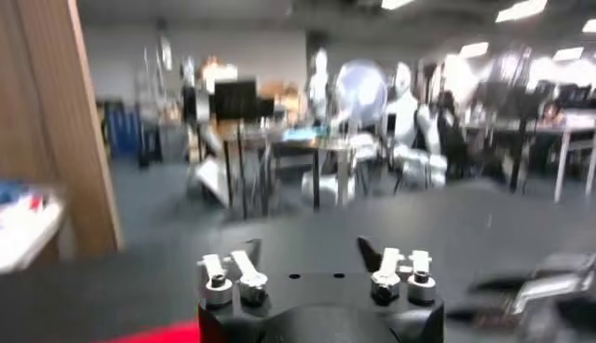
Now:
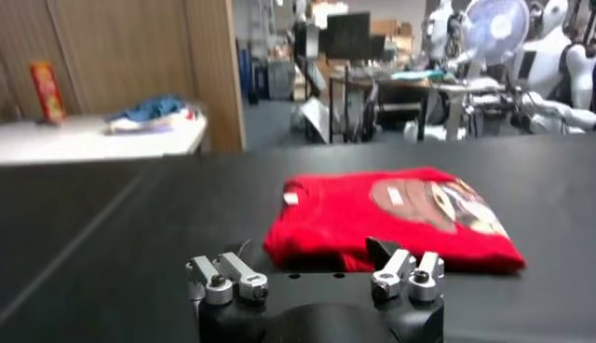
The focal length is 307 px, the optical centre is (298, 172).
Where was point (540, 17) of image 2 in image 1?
[393, 88]
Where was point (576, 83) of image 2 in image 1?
[428, 139]
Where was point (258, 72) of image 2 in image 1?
[148, 134]
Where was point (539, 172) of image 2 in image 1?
[418, 237]
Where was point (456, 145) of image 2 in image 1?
[344, 214]
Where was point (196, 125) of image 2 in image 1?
[45, 216]
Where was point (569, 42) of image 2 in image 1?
[417, 103]
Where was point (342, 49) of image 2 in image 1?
[233, 112]
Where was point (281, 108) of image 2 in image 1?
[175, 171]
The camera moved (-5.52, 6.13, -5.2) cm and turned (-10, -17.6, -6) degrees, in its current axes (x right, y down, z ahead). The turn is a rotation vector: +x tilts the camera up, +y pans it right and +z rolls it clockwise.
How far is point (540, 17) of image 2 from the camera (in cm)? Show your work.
Same point in image 1: (393, 88)
Lens distortion: small
With the camera's turn undone = (393, 88) rotated by (10, 17.6, 6) degrees = (538, 25)
Disparity in y = 25 − 17 = 8 px, too small to triangulate
Estimated depth ≈ 171.5 cm
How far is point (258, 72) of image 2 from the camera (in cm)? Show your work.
Same point in image 1: (148, 134)
Lens distortion: small
With the camera's turn undone = (148, 134) rotated by (10, 17.6, 6) degrees = (256, 74)
Disparity in x = 256 − 258 = -2 px, too small to triangulate
Estimated depth ≈ 652.3 cm
